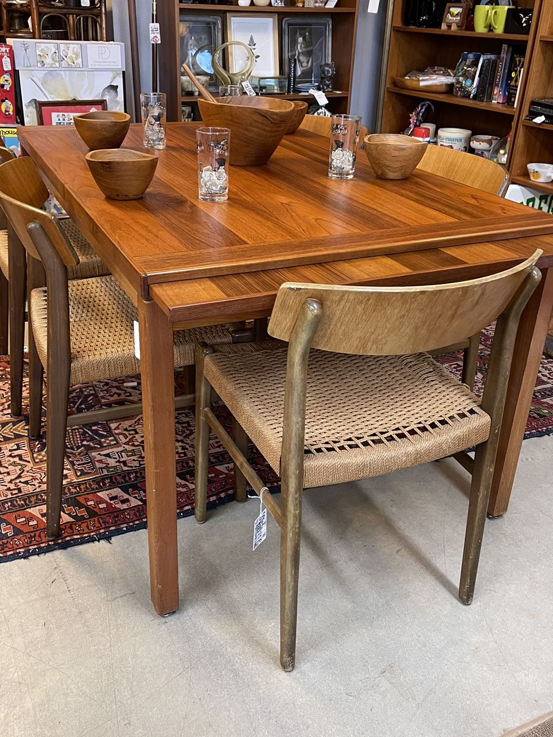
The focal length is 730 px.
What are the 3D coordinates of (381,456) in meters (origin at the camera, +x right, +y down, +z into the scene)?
(0.19, 0.16, 1.33)

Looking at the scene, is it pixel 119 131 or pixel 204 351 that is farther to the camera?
pixel 119 131

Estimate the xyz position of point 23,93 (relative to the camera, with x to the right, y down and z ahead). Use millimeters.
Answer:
(-1071, -1164, 3063)

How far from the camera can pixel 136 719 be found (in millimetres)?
1311

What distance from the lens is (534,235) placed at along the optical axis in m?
1.56

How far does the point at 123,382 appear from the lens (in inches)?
96.5

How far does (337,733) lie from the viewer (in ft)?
4.30

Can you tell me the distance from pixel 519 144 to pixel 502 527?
2.07 meters

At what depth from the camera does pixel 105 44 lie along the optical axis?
318 centimetres

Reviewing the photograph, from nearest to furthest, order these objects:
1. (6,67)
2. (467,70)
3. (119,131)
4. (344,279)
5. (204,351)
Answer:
(344,279), (204,351), (119,131), (6,67), (467,70)

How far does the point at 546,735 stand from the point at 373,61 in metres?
3.86

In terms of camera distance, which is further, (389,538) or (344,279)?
(389,538)

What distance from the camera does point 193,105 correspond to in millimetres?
3724

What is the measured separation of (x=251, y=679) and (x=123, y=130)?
1.36m

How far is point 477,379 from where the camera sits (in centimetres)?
257

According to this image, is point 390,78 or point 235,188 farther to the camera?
point 390,78

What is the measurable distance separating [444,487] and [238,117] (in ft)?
3.68

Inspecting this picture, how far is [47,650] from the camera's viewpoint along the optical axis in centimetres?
144

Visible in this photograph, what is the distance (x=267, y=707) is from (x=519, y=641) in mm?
550

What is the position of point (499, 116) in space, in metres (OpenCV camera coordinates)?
(1.17, -1.33, 3.88)

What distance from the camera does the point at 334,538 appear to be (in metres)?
1.80

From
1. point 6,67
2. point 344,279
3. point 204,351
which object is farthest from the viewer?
point 6,67

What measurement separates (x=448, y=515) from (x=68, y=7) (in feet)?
9.09
